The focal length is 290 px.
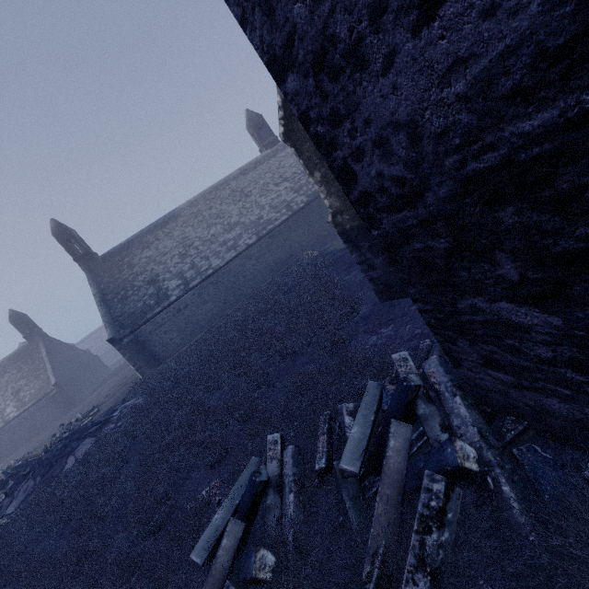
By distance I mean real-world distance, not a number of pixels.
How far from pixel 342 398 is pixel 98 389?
3678cm

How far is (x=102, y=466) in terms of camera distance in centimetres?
806

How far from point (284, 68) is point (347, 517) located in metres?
3.76

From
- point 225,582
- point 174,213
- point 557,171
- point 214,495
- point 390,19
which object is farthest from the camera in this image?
point 174,213

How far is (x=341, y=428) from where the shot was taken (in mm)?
3652

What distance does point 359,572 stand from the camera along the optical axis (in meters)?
2.26

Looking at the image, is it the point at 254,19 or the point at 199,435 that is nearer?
the point at 254,19

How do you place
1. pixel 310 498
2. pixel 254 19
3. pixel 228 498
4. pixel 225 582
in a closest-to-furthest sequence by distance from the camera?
pixel 254 19 → pixel 225 582 → pixel 310 498 → pixel 228 498

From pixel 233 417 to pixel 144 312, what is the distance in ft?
53.0

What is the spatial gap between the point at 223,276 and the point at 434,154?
2002 centimetres

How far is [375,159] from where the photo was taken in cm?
197

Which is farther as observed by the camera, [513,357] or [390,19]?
[513,357]

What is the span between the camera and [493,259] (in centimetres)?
175

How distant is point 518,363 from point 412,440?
1.43 metres

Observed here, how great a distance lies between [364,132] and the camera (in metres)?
1.89

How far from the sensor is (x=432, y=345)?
417 centimetres

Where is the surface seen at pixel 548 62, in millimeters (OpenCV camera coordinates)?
(906, -831, 1053)

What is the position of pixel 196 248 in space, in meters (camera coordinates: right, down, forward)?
(-7.35, -3.49, 22.09)

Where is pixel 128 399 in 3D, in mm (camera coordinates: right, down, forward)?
(-8562, 5431, 15180)

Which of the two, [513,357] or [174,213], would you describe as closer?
[513,357]

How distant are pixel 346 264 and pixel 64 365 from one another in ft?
127

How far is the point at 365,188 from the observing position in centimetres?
222

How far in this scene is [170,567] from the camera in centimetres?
346
